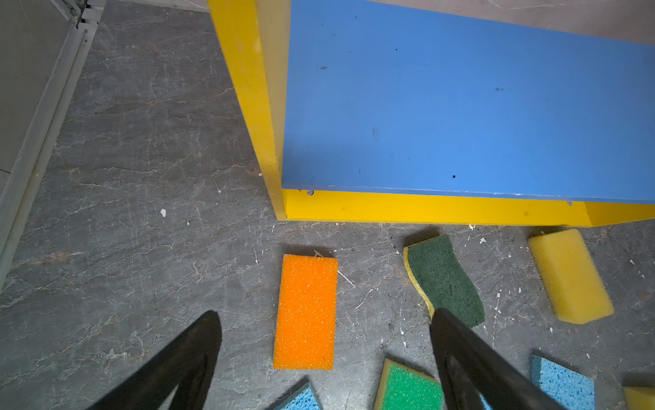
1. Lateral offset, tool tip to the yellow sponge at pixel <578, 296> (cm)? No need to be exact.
right 34
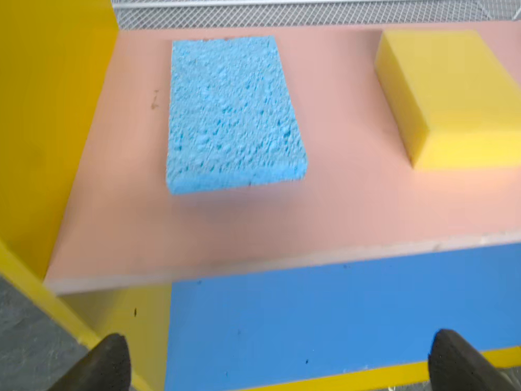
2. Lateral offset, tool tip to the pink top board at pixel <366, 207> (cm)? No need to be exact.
right 5
